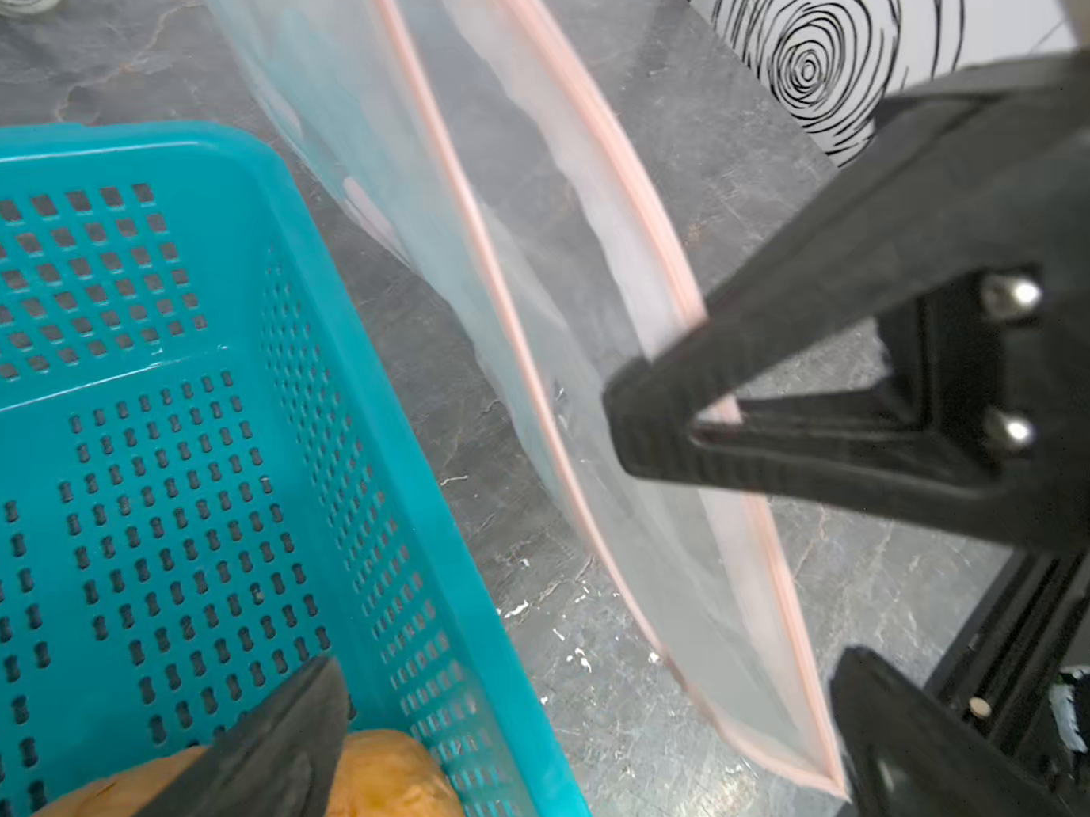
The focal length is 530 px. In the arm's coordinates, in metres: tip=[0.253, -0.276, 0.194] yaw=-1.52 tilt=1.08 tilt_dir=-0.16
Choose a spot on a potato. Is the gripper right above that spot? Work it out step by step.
Potato: pixel (395, 795)
Where the gripper would land: (485, 713)
Error right in the image ≈ -0.020 m
Error up in the image ≈ -0.020 m
Image right, in the arm's axes = (cos(yaw), sin(yaw)) = (cos(-1.52), sin(-1.52)) = (0.051, -0.999)
Image up, in the arm's axes = (-sin(yaw), cos(yaw)) = (0.999, 0.051)
Move = error right * image right + error up * image up = -0.020 * (0.051, -0.999) + (-0.020) * (0.999, 0.051) = (-0.021, 0.019) m
Target = tip + move = (0.253, -0.276) + (-0.021, 0.019) = (0.232, -0.257) m
Distance to move = sqrt((-0.021)^2 + 0.019^2) = 0.028 m
Lined up (within 0.02 m)? 0.028 >= 0.02, so no
